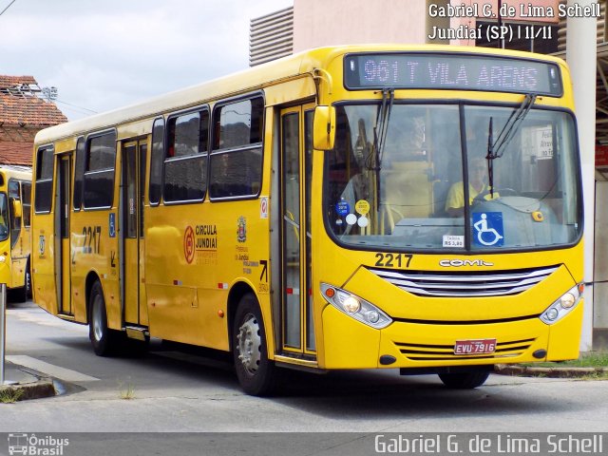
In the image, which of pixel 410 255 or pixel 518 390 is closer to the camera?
pixel 410 255

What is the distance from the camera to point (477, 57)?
35.4 ft

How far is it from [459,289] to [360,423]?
1.40 meters

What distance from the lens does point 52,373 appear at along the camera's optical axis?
547 inches

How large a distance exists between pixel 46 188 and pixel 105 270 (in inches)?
129

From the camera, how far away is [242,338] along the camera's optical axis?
11.9m

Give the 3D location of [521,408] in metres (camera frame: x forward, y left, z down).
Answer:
(10.88, -1.96, 1.63)

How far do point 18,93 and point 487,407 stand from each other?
44540 mm

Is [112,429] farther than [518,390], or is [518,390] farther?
[518,390]

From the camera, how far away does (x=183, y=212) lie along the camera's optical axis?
13.6 m

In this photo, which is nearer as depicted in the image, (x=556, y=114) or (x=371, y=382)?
(x=556, y=114)

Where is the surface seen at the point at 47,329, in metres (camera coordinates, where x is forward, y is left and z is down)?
(21.94, 4.67, 1.84)

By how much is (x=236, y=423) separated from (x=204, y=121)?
166 inches

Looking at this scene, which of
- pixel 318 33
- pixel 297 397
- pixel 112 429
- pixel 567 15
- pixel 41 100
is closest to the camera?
pixel 112 429

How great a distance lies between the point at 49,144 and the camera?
1894 cm

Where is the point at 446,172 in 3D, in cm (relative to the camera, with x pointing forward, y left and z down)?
(1037, -123, -48)

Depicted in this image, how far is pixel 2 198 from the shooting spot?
2441cm

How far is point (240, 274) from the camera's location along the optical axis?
471 inches

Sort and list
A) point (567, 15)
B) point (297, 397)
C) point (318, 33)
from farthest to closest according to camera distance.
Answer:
point (318, 33) → point (567, 15) → point (297, 397)

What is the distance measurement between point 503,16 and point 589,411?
16.6 m

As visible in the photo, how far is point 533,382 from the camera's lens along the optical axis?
1313 cm

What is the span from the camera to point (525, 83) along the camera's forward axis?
1091 centimetres

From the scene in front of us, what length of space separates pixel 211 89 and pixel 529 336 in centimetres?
466
